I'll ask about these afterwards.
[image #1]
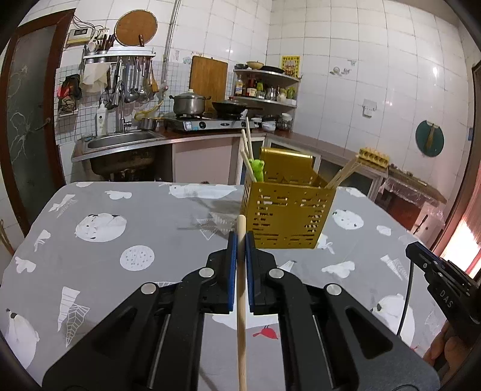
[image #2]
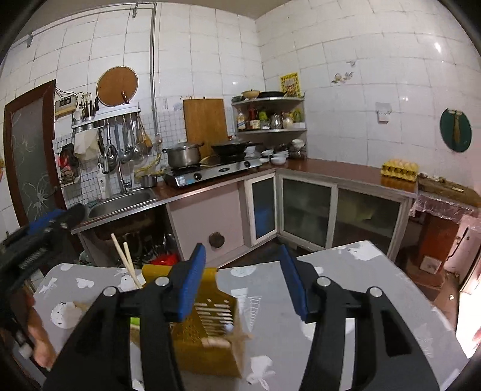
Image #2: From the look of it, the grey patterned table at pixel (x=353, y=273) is 34.4 centimetres from the camera.
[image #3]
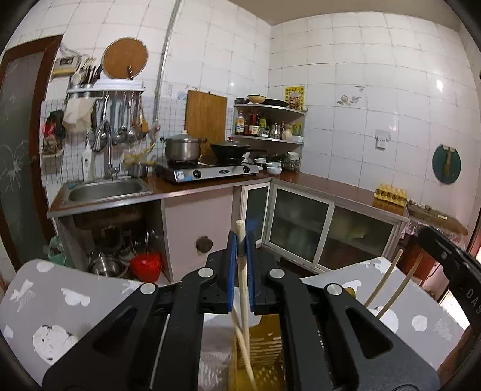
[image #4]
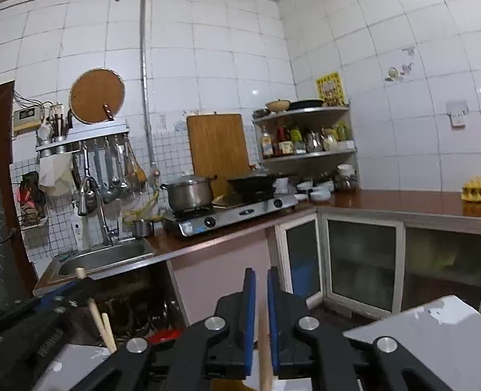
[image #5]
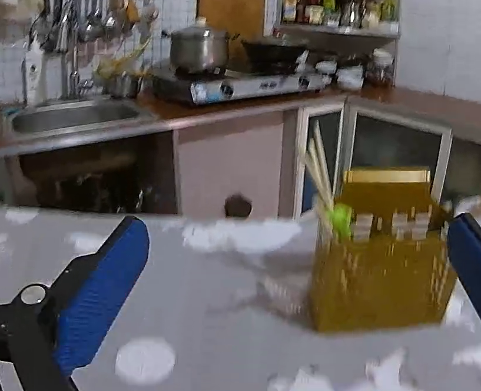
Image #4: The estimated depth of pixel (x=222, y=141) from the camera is 175.2 centimetres.
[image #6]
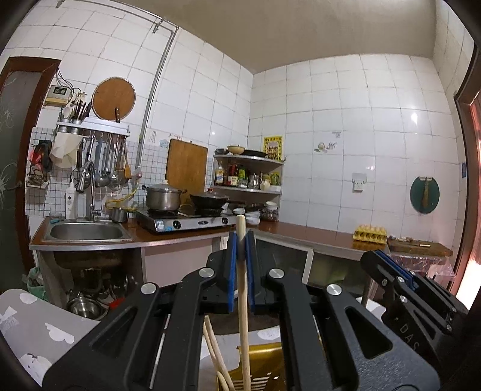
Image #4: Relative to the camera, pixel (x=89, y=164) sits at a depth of 127.5 centimetres.
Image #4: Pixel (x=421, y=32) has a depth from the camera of 105.9 centimetres.
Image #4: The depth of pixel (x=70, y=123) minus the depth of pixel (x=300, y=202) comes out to -41.1 centimetres.
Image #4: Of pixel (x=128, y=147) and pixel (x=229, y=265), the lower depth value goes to pixel (x=229, y=265).
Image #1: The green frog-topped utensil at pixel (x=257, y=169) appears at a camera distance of 25.8 centimetres.
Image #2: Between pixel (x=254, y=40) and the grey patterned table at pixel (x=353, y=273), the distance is 256.8 centimetres.
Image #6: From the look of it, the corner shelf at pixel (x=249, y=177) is 192.3 centimetres from the camera.
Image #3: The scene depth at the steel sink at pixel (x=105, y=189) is 86.0 centimetres.
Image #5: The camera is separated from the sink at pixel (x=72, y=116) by 115.8 centimetres.
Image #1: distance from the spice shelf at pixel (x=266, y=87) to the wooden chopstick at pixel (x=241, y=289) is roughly 217.8 centimetres
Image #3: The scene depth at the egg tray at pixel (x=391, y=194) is 104.8 centimetres.
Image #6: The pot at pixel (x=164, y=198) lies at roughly 110.5 centimetres from the camera.
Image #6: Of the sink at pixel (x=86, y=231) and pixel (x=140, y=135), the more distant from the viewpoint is pixel (x=140, y=135).
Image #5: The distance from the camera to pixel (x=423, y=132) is 139.0 centimetres.
